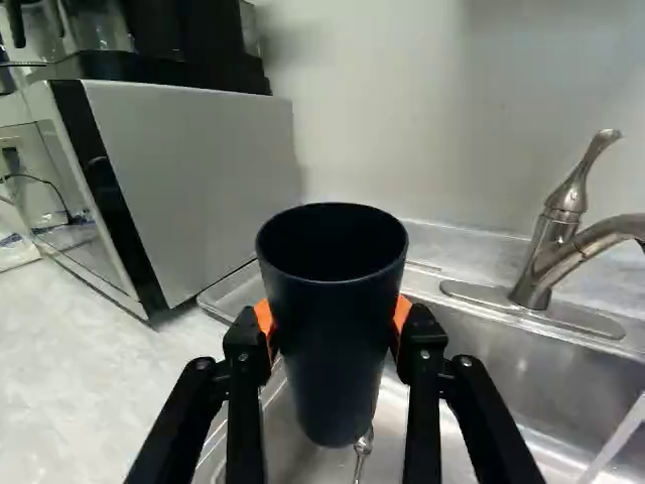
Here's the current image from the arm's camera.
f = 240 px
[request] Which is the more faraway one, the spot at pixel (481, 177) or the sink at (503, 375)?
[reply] spot at pixel (481, 177)
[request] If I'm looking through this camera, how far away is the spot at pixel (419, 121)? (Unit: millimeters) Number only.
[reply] 454
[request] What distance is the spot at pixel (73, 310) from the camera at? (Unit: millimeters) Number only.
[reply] 391
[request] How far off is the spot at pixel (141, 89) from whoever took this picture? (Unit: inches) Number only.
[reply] 10.7
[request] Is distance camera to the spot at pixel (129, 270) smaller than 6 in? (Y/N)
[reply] N.
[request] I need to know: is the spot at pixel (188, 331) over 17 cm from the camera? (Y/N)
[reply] Y.
